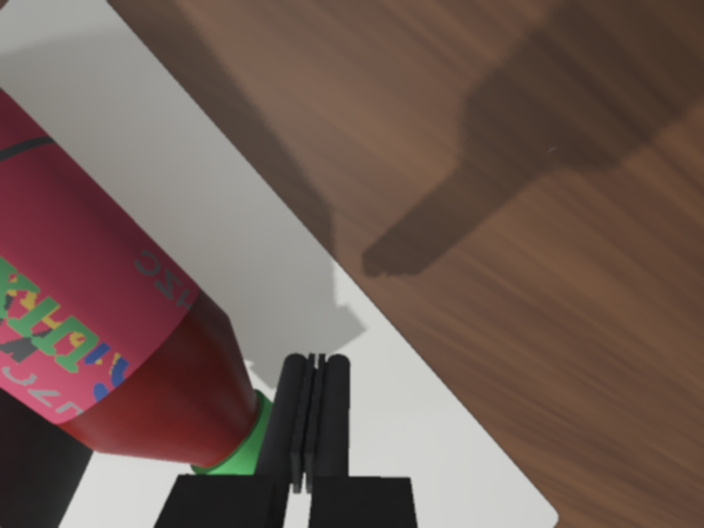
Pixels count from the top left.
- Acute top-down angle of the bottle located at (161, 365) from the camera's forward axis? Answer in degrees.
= 29
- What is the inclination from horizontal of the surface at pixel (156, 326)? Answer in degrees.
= 57
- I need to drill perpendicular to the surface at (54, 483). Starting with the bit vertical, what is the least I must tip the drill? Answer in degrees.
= 86
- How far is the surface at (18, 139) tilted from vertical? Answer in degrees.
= 5
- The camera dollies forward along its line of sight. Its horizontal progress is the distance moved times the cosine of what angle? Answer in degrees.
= 63
